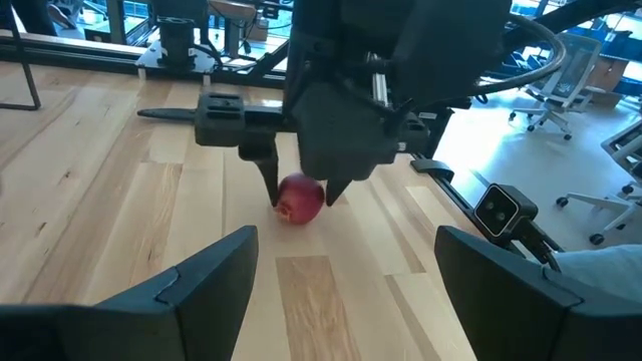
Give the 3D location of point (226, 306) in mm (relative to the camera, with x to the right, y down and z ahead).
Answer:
(-23, 29, 78)

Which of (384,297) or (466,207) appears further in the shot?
(466,207)

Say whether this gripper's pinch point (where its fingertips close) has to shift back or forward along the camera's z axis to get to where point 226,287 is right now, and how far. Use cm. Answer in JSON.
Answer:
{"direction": "back", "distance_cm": 3.2}

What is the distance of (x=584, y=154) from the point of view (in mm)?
3328

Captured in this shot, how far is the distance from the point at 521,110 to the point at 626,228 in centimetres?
184.3

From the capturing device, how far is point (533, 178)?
261.7 cm

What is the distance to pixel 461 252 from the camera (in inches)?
3.54

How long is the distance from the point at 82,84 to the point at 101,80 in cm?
3.4

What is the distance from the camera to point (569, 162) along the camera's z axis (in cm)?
305.5

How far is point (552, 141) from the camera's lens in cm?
351.8

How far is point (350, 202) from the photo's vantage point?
14.46 inches

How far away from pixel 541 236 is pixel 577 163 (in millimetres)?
3573

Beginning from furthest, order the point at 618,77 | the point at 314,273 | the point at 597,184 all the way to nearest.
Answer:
1. the point at 618,77
2. the point at 597,184
3. the point at 314,273

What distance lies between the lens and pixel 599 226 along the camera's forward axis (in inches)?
85.54

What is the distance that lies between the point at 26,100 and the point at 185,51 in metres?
0.246

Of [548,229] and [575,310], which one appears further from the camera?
[548,229]

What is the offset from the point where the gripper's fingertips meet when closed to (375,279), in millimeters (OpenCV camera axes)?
(35, 63, 168)

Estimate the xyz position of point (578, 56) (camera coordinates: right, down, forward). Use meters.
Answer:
(2.710, -1.350, 3.418)

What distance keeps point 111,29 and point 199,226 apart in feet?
6.359

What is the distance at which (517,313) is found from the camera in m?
0.069

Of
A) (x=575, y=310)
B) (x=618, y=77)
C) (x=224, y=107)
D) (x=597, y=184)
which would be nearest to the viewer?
(x=575, y=310)

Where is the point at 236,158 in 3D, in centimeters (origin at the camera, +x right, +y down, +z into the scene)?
(-10.7, -3.0, 40.0)

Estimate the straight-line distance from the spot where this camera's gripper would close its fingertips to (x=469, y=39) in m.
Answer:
0.113

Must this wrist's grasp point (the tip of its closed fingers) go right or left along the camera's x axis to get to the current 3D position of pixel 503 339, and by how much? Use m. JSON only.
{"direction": "right", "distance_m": 0.031}

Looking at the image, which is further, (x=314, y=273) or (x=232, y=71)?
(x=232, y=71)

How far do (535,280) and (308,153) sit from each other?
0.141 m

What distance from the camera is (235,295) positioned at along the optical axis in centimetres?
8.4
